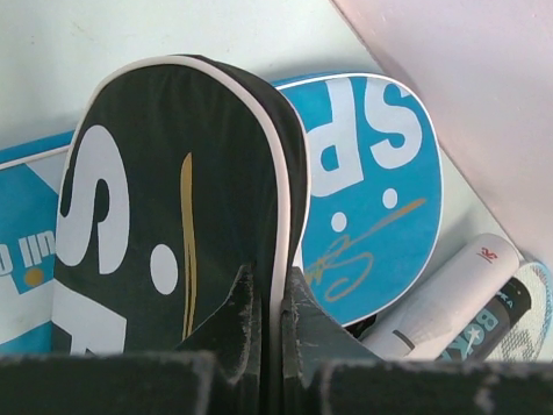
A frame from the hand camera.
Q1. depth from camera for the spot at pixel (x=514, y=206)
I need it in mm. Digits only.
A1. 609

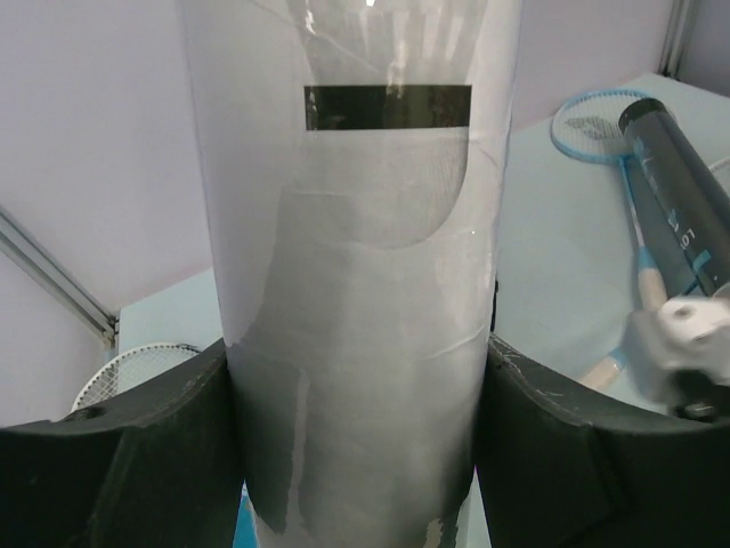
Q2. depth from camera for the spot at pixel (x=598, y=161)
I need it in mm. Digits only.
A2. 730

